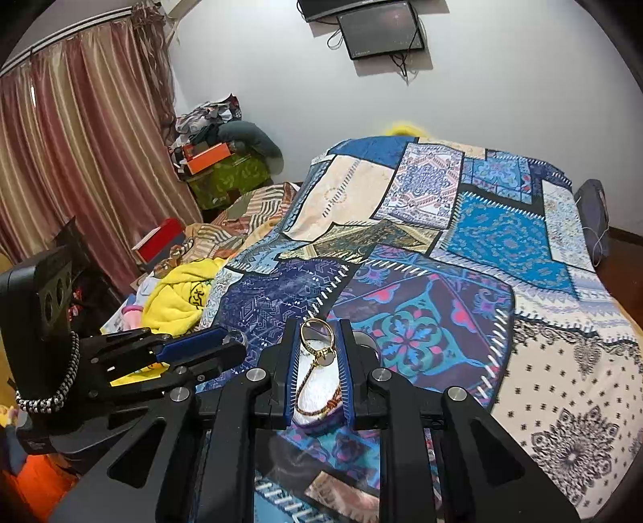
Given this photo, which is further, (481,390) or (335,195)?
(335,195)

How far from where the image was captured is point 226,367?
149mm

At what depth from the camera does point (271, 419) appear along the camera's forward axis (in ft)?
0.210

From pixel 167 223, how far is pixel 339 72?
49.24 inches

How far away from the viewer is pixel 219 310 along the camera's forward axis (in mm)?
390

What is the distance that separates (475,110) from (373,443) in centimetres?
140.4

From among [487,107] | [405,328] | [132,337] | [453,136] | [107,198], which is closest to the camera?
[132,337]

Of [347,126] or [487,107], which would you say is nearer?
[487,107]

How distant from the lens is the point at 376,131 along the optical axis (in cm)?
124.6

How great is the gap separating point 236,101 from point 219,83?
0.241 meters

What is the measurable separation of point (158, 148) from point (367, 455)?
2061 mm

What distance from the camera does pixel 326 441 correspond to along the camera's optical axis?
17.5cm

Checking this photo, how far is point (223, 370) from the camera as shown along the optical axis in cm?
14.6

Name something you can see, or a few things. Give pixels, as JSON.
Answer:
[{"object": "gold chain", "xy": [312, 402]}, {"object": "gold bangle", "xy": [316, 335]}]

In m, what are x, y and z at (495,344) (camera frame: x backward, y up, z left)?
(-0.180, -0.074, -0.172)

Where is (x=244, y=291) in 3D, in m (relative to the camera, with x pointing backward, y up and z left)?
(-0.381, -0.040, 0.109)

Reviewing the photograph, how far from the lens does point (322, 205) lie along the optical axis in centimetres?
56.6

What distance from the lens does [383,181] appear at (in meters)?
0.579
